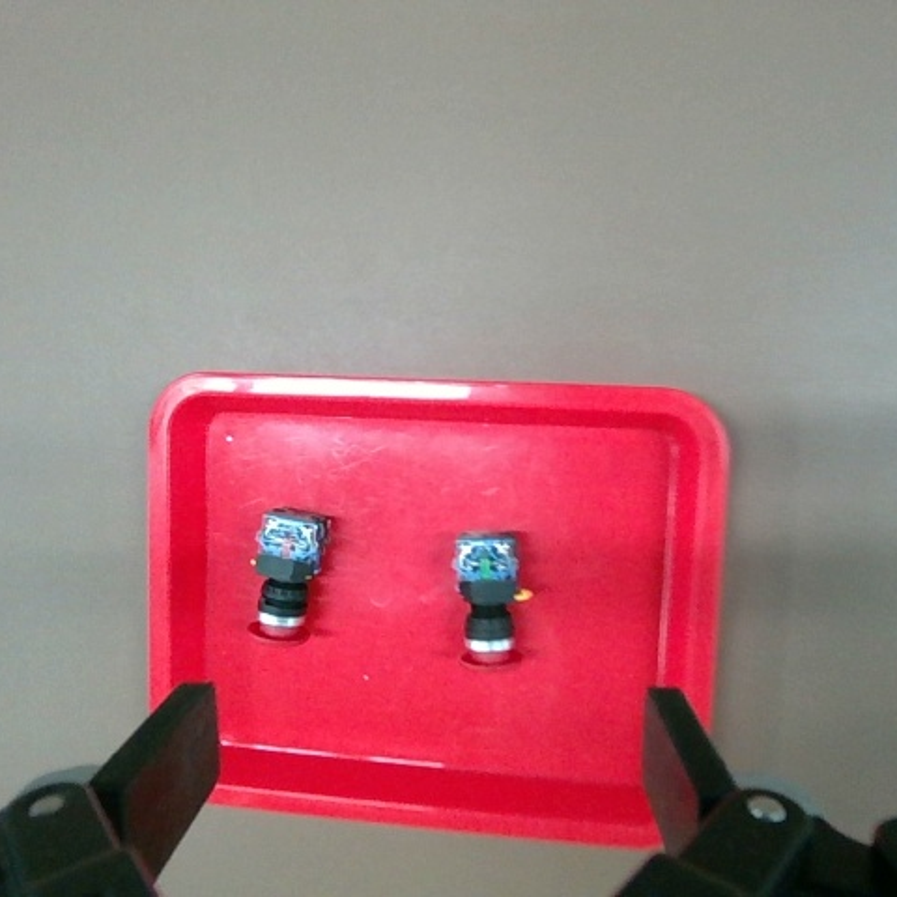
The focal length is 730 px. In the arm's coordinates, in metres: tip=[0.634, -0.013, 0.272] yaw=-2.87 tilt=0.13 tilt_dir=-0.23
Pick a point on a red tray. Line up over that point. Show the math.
Red tray: at (365, 720)
Going straight down, the gripper lands at: (509, 553)
Gap right in the image ≈ -0.095 m
Gap up in the image ≈ -0.111 m
Image right, in the arm's axes = (cos(yaw), sin(yaw)) = (cos(-2.87), sin(-2.87)) = (-0.963, -0.268)
Image up, in the arm's axes = (-sin(yaw), cos(yaw)) = (0.268, -0.963)
Move = gap right * image right + gap up * image up = -0.095 * (-0.963, -0.268) + (-0.111) * (0.268, -0.963) = (0.062, 0.132) m
Goal = tip + move = (0.634, -0.013) + (0.062, 0.132) = (0.696, 0.119) m
Distance to move = sqrt(0.062^2 + 0.132^2) = 0.146 m
Lined up before the move (within 0.02 m)? 0.146 >= 0.02, so no
